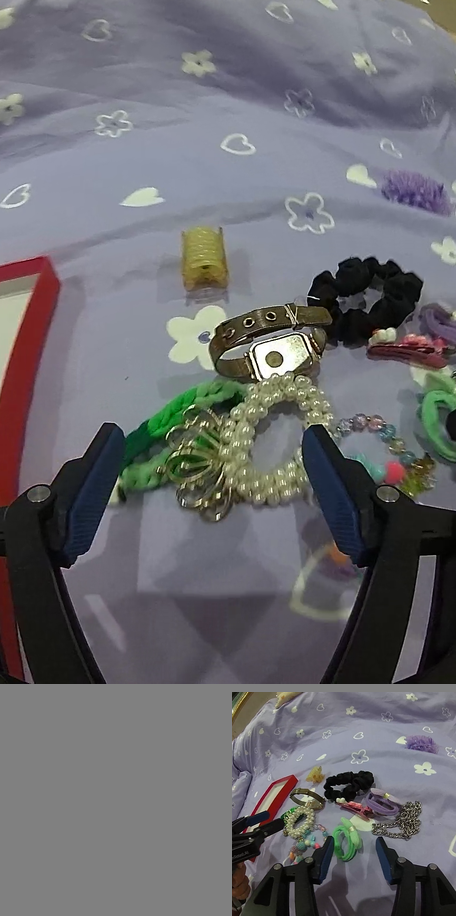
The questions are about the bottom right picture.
What's the range from the camera to the point at (353, 900)? (Unit: cm) Format: JSON -> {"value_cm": 8.3}
I need to know if the point at (311, 799) is closer than 9cm to the camera. Format: JSON -> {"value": false}
So how far is the point at (282, 759) from the point at (353, 900)? (Unit: cm) Format: JSON -> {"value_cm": 59.7}
For this image, determine the depth of the point at (288, 807). (Unit: cm) Format: JSON -> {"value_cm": 25.6}
Which is the more distant of the point at (419, 857) and the point at (353, 760)? Format: JSON -> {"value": "point at (353, 760)"}
does the point at (338, 885) sit closer to the lens than the point at (282, 759) does
Format: JSON -> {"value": true}
how far between the point at (311, 799) and the point at (288, 807)
(Unit: cm) Format: JSON -> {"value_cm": 7.8}
Estimate how far the point at (338, 885) lies from the point at (419, 857) in the physical scene. (Unit: cm) Format: JSON -> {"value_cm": 9.5}
